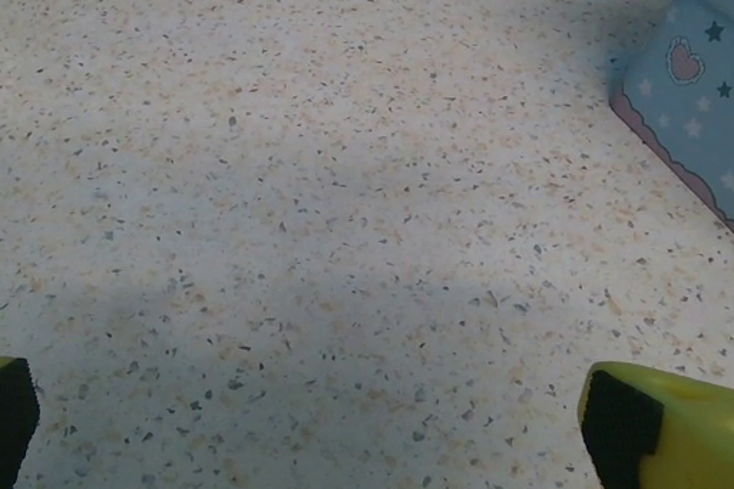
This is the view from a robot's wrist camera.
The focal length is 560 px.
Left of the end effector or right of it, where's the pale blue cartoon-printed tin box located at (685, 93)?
right
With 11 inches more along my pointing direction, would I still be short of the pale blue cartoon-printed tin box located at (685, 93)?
no
